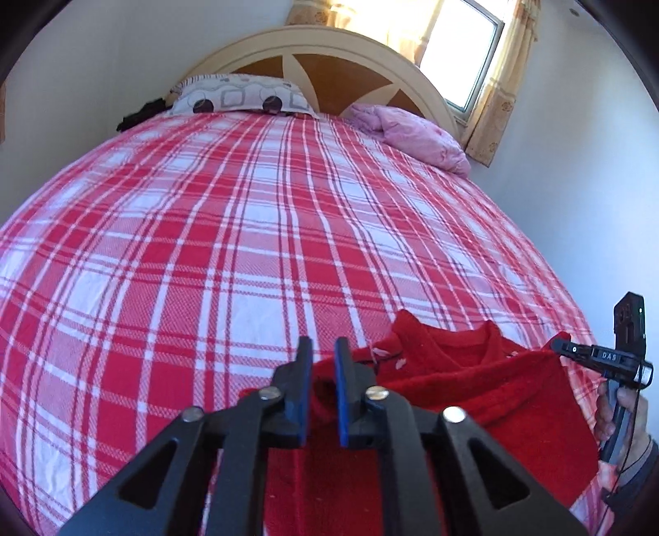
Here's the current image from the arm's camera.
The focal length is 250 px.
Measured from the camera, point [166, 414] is 12 cm away.
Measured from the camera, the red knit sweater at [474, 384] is 18 cm away.
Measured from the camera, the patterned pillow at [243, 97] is 74 cm away.
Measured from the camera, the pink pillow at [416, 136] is 89 cm away.
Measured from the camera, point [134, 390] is 12 cm away.
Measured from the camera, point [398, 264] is 31 cm away.
